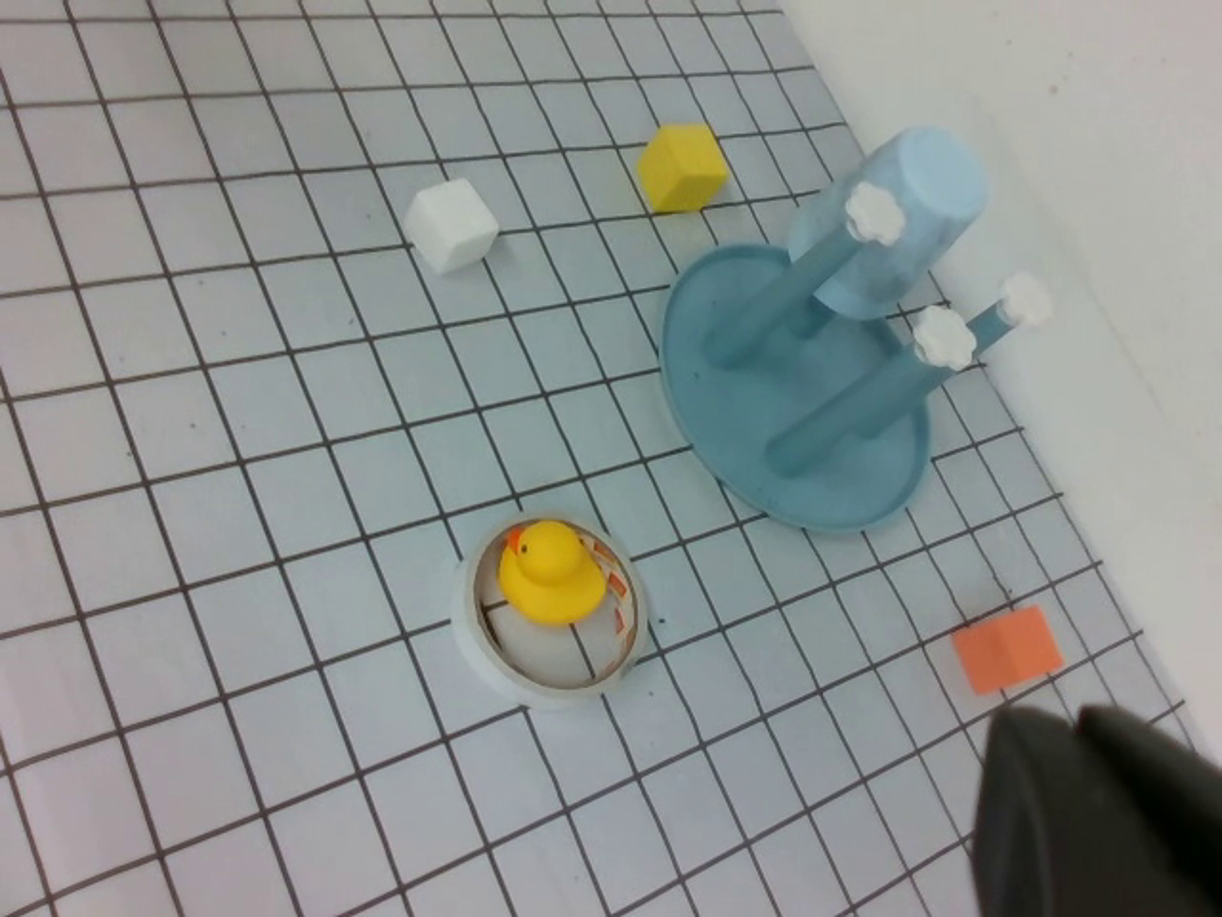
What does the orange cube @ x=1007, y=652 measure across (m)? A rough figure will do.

0.05 meters

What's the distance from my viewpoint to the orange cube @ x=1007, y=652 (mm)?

632 millimeters

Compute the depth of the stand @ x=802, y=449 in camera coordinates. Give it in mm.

622 millimeters

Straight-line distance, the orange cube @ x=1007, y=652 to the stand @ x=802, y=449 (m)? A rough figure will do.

0.16 meters

